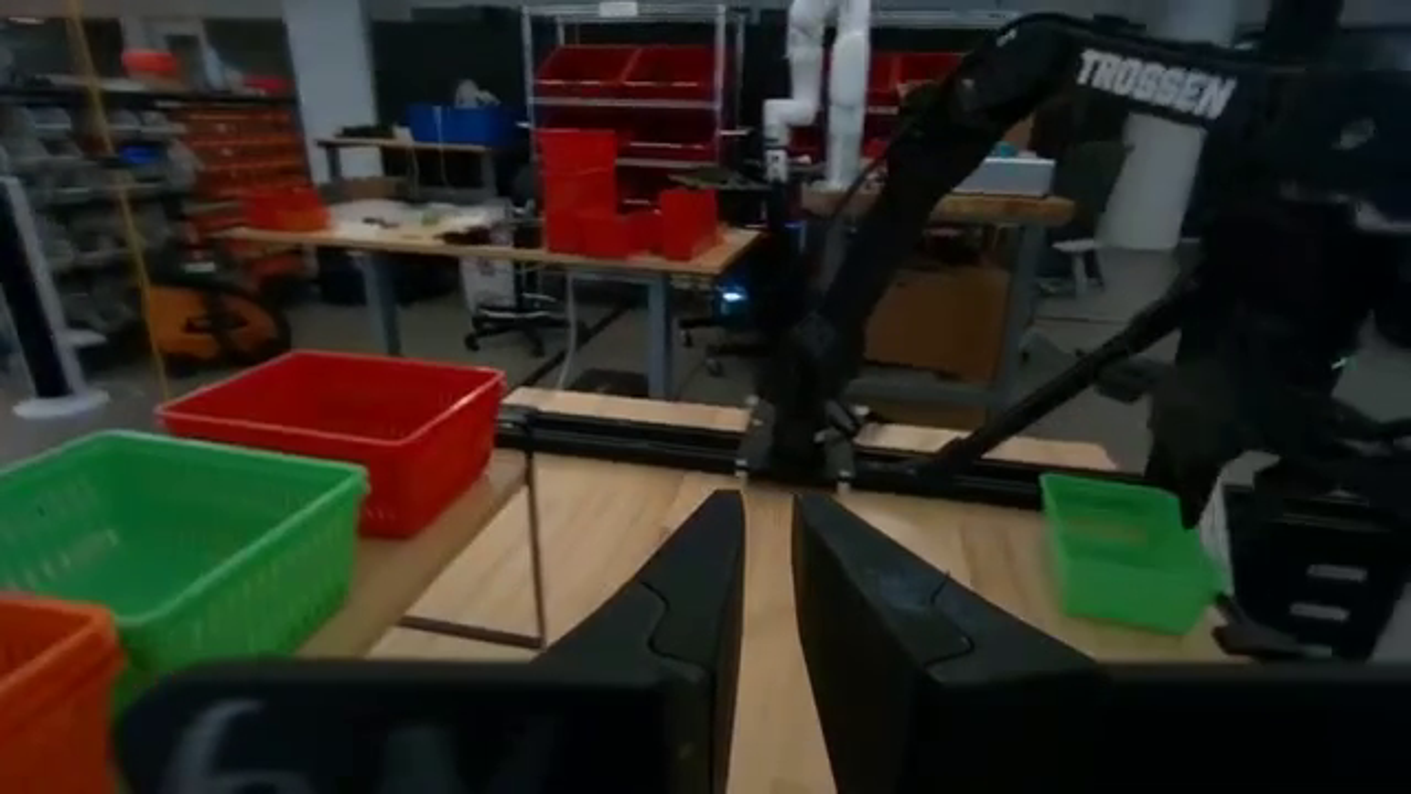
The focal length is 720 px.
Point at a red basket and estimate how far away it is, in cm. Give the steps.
Pixel: (585, 67)
Endpoints: (536, 70), (627, 70)
Apparent size = 627 - 536 = 91 px
Actual size: about 63.7 cm
Distance = focal length * actual size / apparent size = 720 * 63.7 / 91 = 504.0 cm
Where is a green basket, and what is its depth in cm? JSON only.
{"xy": [1118, 519], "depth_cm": 69.0}
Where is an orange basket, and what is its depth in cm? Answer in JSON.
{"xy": [60, 651], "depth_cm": 20.1}
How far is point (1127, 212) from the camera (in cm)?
467.9
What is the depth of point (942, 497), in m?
0.776
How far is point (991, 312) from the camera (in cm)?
251.6
